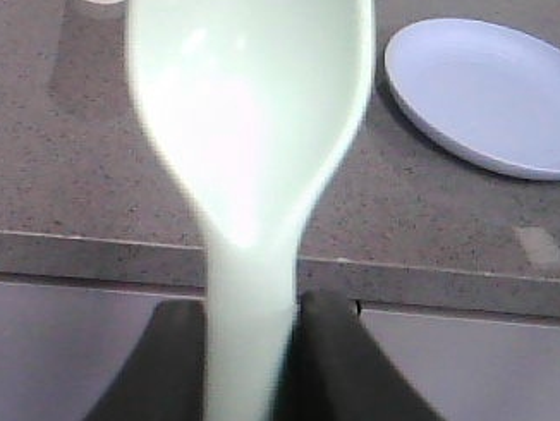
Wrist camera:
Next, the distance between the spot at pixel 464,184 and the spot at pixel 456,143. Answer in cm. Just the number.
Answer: 3.5
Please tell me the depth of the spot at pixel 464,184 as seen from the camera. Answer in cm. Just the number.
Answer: 70.8
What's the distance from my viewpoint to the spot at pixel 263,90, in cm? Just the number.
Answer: 13.6
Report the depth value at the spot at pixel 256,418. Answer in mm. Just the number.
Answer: 113
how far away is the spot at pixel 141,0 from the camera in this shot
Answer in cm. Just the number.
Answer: 13.6
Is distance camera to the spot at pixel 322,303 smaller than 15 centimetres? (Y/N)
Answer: Y
